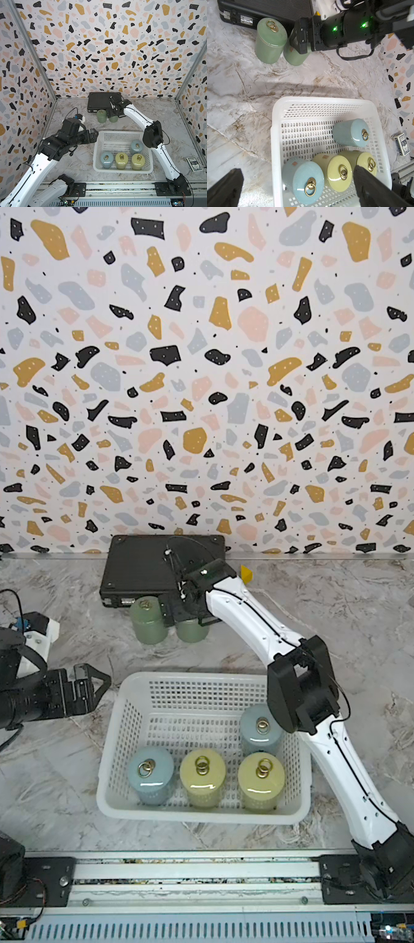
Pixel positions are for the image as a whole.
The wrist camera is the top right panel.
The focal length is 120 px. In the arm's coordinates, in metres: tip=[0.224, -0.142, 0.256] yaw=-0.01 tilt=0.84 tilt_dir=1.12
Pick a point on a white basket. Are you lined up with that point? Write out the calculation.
White basket: pixel (276, 143)
Going straight down, the gripper lands at: (258, 151)
Gap right in the image ≈ 0.019 m
Gap up in the image ≈ 0.021 m
Image right, in the arm's axes = (cos(yaw), sin(yaw)) = (cos(-0.01), sin(-0.01)) = (1.000, -0.010)
Image up, in the arm's axes = (-sin(yaw), cos(yaw)) = (0.010, 1.000)
Move = gap right · image right + gap up · image up = 0.019 · (1.000, -0.010) + 0.021 · (0.010, 1.000) = (0.019, 0.021) m
Target = tip + move = (0.224, -0.142) + (0.019, 0.021) = (0.243, -0.121) m
Length of the move = √(0.019² + 0.021²) = 0.028 m
Lined up (within 0.02 m)? 0.028 ≥ 0.02, so no
